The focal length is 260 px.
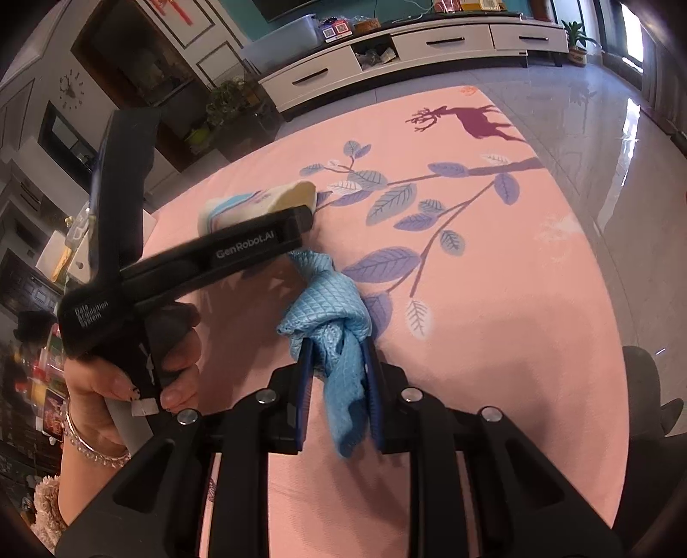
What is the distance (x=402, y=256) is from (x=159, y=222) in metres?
0.476

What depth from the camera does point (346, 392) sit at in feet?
0.342

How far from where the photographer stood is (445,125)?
0.210 meters

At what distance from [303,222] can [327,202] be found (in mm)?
93

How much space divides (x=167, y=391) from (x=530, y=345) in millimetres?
183

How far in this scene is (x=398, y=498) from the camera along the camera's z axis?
92mm

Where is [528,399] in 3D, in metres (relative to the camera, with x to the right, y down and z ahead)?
(0.088, 0.056, 0.091)

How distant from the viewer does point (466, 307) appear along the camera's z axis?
0.128 metres

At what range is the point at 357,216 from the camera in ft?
0.635

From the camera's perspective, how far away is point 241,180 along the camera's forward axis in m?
0.319

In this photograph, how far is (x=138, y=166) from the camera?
0.259 ft

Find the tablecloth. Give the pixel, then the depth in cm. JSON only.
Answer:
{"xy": [494, 301], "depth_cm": 12.2}

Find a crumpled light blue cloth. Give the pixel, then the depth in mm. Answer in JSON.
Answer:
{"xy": [330, 317], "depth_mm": 125}

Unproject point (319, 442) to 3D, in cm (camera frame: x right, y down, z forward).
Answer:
(-1.1, 8.7, 12.2)

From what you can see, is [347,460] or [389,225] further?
[389,225]

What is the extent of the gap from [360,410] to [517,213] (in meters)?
0.148

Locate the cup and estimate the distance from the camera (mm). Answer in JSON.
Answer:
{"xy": [262, 201], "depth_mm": 180}

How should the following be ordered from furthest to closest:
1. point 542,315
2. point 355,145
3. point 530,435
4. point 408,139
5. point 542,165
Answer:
point 355,145 → point 408,139 → point 542,165 → point 542,315 → point 530,435

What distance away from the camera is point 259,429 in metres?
0.063

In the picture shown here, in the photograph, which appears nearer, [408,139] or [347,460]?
[347,460]
